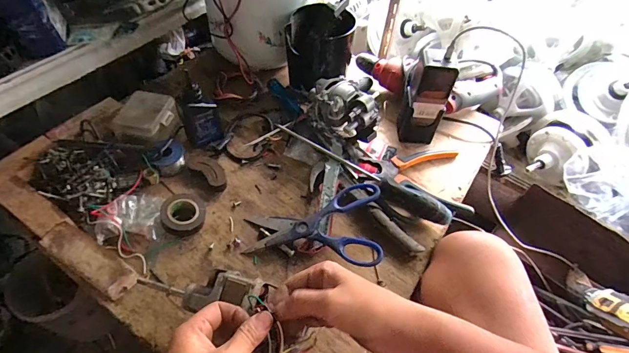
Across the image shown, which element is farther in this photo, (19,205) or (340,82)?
(340,82)

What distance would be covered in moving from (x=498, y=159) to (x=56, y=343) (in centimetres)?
90.7

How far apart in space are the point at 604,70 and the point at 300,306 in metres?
0.804

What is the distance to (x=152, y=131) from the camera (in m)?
0.566

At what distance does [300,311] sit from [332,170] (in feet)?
0.968

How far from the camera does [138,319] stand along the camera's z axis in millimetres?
442

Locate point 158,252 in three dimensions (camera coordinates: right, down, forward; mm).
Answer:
(-213, 105, 494)

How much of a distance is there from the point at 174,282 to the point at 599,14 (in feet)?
3.641

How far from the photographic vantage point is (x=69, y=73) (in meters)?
0.607

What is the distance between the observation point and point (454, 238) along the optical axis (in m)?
0.475

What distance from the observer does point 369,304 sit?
29.0 centimetres

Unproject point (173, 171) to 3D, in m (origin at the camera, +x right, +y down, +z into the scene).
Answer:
(-0.226, -0.008, 0.579)

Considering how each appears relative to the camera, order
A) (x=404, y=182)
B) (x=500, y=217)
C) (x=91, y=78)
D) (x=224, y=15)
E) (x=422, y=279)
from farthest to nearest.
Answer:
(x=91, y=78)
(x=500, y=217)
(x=224, y=15)
(x=404, y=182)
(x=422, y=279)

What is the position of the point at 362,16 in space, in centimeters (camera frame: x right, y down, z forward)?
(11.1, -36.9, 83.2)

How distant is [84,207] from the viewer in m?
0.498

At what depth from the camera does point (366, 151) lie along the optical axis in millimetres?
623

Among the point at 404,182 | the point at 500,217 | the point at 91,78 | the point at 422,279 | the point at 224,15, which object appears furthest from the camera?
the point at 91,78

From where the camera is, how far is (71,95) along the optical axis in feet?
2.687

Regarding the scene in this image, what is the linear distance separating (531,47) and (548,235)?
413 millimetres

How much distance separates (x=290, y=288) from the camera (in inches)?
12.95

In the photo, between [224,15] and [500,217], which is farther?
[500,217]

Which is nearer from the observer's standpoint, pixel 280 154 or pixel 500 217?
pixel 280 154

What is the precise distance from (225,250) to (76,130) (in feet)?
1.052
